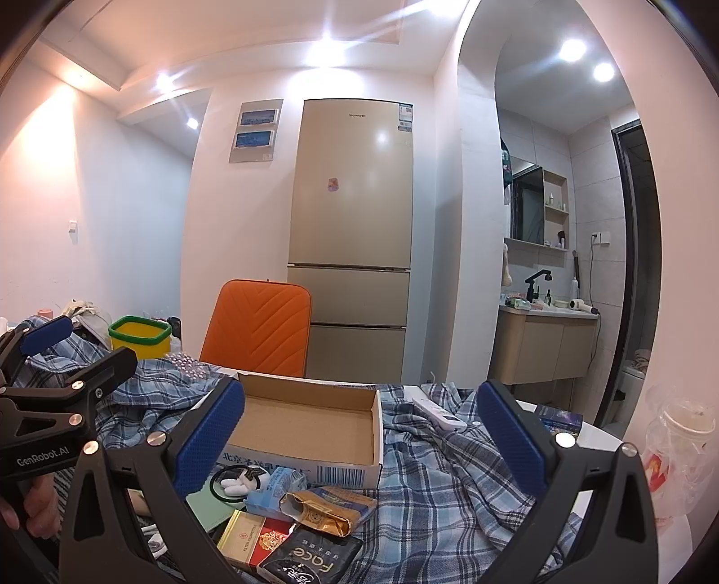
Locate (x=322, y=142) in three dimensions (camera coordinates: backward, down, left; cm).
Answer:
(-108.8, -71.0, 16.0)

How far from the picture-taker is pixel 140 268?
7.956ft

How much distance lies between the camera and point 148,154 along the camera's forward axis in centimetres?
212.1

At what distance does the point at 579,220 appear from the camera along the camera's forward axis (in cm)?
158.9

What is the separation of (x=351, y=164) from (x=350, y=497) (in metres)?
1.184

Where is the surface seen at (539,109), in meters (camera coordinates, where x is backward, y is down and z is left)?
(-1.413, -1.486, -1.407)

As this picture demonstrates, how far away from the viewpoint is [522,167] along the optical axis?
5.083 ft

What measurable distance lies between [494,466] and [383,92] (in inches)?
82.64

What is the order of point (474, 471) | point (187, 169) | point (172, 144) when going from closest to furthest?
point (474, 471), point (172, 144), point (187, 169)

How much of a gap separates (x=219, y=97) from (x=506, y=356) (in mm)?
2660

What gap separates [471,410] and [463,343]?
93.8 cm

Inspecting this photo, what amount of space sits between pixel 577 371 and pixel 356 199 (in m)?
1.684

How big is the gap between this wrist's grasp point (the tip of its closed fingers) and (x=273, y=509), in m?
0.161

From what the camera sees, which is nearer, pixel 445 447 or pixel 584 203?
pixel 445 447

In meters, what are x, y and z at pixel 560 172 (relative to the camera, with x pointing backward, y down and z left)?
(-1.597, -1.023, -1.616)

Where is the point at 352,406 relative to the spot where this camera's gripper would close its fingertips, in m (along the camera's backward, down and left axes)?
(-0.293, 0.135, 0.012)

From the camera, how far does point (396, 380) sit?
1217mm

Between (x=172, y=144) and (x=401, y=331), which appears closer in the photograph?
(x=401, y=331)

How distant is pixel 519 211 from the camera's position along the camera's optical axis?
159.3 cm

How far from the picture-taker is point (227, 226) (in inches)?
64.15

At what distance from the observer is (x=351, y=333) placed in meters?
1.183

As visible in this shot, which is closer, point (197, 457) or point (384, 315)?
point (197, 457)

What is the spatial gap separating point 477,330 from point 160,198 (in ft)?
11.528

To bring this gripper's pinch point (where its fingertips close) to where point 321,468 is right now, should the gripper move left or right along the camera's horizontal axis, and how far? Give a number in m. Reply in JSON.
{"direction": "left", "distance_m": 0.039}

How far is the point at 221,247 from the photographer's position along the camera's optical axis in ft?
5.398

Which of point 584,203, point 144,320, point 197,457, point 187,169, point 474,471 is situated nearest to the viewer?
point 197,457

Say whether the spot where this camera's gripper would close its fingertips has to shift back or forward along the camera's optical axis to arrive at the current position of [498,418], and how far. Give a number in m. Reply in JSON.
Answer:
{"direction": "back", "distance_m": 0.044}
